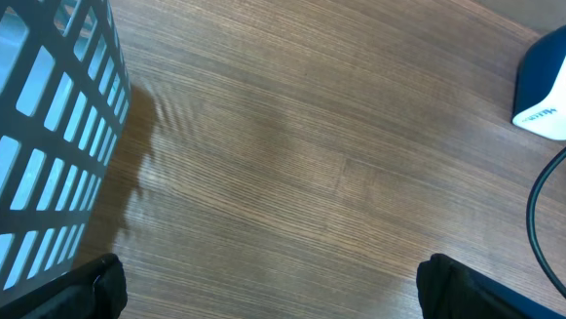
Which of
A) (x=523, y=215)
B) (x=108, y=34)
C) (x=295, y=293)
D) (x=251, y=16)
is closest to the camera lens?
(x=108, y=34)

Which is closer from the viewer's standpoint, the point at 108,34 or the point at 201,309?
the point at 108,34

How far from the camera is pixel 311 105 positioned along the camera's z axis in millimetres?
352

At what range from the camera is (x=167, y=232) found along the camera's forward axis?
0.962ft

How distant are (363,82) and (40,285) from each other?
1.153 ft

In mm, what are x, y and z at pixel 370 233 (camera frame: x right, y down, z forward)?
(93, 79, 338)

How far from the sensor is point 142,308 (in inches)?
10.87

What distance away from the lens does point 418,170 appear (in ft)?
1.202

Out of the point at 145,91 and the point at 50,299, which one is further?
the point at 145,91

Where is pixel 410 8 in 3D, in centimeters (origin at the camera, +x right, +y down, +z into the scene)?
(16.6, -19.7, 41.1)

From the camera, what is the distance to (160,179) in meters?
0.301

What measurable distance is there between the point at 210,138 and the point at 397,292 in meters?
0.252

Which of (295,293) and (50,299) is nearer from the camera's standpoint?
(50,299)

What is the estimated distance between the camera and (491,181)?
386 mm

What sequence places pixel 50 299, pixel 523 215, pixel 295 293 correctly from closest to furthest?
1. pixel 50 299
2. pixel 295 293
3. pixel 523 215

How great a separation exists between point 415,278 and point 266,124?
229mm

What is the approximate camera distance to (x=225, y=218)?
308 mm

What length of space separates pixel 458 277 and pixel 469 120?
376mm

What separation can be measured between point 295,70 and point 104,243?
25.9cm

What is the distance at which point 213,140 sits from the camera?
1.049 feet

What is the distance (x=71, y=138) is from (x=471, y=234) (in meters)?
0.400

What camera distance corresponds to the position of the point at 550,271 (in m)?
0.368

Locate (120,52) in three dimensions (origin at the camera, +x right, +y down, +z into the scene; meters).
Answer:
(-0.120, -0.079, 0.229)
